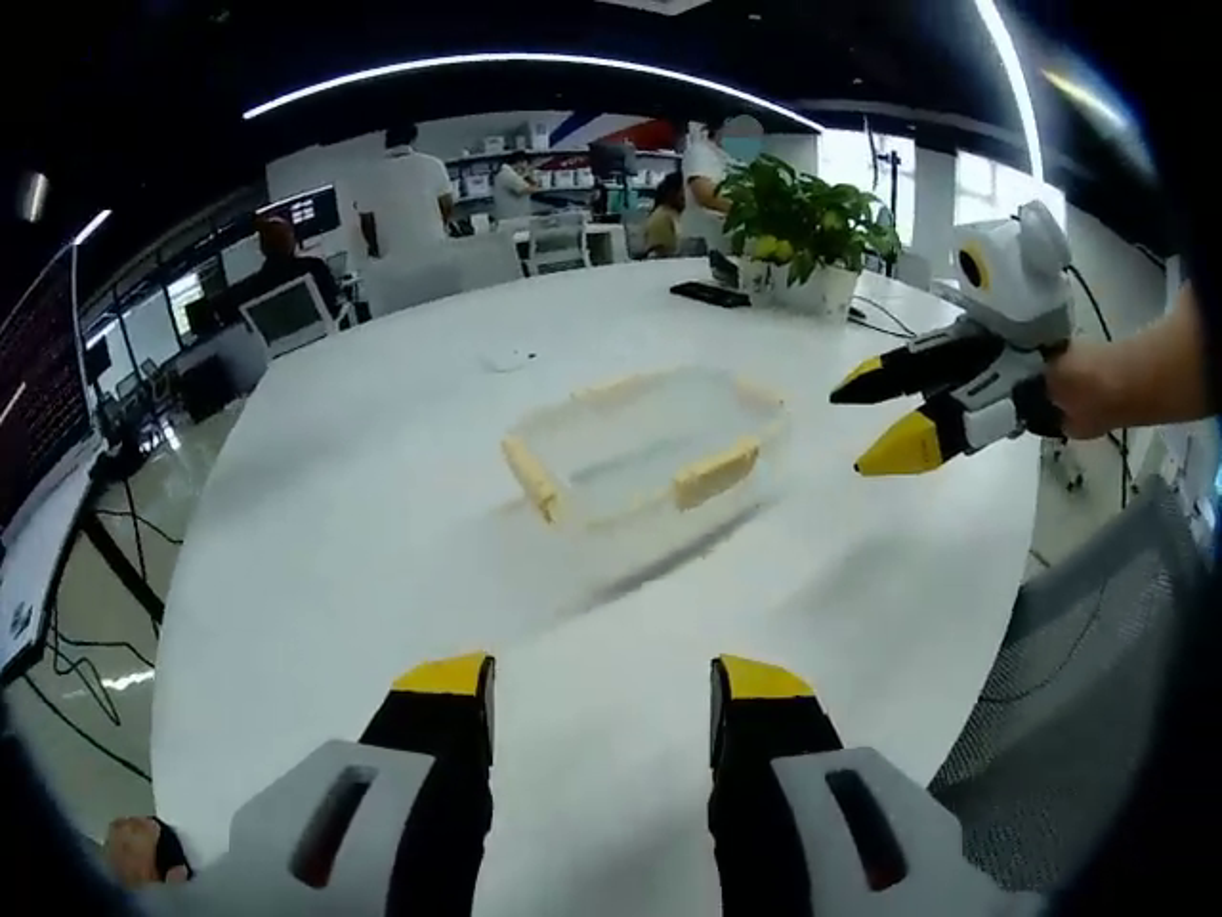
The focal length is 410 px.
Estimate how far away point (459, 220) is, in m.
4.334
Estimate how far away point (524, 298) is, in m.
0.818
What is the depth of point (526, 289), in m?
0.903
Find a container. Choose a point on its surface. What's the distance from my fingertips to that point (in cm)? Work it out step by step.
Where the fingertips would meet: at (596, 628), depth ≈ 12.4 cm
Container: at (652, 459), depth ≈ 33.5 cm
Ahead = object depth − fingertip depth = 33.5 − 12.4 = 21.1 cm
Right of the fingertips ≈ 4.2 cm
Down from the fingertips ≈ -6.2 cm
Straight-line distance = √(ahead² + right² + down²) = √(21.1² + 4.2² + (-6.2)²) = 22.4 cm
